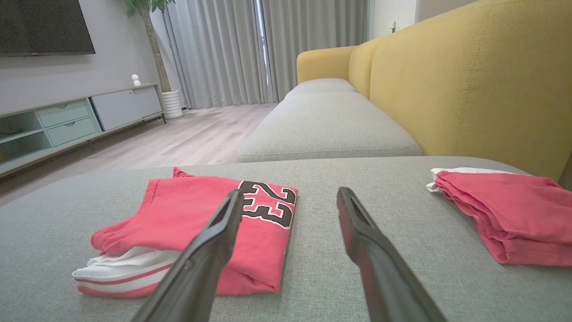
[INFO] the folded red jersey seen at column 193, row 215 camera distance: 0.256 meters
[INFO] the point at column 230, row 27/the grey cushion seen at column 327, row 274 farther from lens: the point at column 230, row 27
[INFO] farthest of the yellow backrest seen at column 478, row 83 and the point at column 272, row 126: the point at column 272, row 126
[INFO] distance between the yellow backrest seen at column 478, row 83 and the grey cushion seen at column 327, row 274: 0.539 meters
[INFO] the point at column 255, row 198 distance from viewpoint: 0.282 meters
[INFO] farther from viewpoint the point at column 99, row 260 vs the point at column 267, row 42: the point at column 267, row 42
